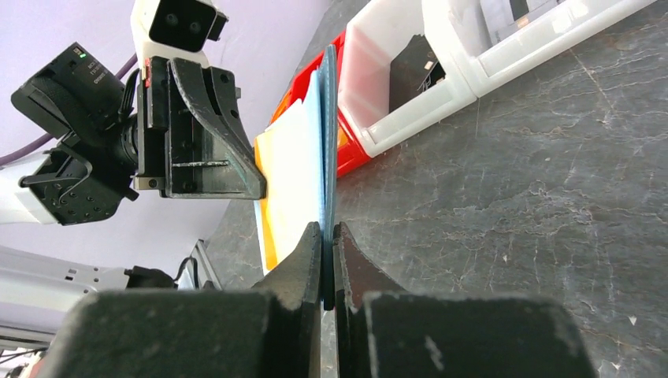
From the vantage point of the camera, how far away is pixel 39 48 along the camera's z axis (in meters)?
0.622

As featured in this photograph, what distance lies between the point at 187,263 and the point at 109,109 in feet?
1.879

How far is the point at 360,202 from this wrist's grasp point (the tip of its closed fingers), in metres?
0.236

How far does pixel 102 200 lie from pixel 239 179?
182mm

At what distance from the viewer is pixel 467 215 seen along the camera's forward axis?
0.267 m

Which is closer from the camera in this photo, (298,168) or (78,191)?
(298,168)

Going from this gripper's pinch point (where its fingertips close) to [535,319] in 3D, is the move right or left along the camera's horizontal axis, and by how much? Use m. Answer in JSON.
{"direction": "right", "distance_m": 0.021}

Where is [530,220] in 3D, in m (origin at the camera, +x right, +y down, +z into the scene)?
(0.133, 0.021, 0.227)

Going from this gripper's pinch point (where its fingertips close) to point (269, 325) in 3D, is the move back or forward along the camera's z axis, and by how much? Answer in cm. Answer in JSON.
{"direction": "back", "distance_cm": 11.6}

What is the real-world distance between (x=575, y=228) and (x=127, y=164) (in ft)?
1.141

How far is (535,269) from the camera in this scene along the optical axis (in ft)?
0.698

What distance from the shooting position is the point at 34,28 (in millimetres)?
614

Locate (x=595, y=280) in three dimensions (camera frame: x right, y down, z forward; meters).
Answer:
(0.146, 0.050, 0.186)

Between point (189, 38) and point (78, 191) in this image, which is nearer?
point (189, 38)

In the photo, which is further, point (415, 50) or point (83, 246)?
point (83, 246)

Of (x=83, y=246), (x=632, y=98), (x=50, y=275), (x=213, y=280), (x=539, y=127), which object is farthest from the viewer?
(x=83, y=246)

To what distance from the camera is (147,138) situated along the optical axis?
243mm

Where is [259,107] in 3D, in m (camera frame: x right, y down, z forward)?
(-0.179, -0.203, 0.836)

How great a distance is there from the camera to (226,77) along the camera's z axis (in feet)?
0.875

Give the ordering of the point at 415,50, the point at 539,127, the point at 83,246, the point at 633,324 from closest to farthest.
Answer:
the point at 633,324 < the point at 539,127 < the point at 415,50 < the point at 83,246

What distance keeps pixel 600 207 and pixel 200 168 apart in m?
0.258

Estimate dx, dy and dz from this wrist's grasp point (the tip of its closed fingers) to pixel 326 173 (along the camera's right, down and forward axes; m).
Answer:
(-0.001, -0.023, -0.023)

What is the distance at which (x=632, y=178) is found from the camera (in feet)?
0.631

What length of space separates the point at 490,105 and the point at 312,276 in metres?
0.270

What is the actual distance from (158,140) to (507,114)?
274 millimetres

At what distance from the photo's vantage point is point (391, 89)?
0.412m

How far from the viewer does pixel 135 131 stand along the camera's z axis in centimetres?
26.7
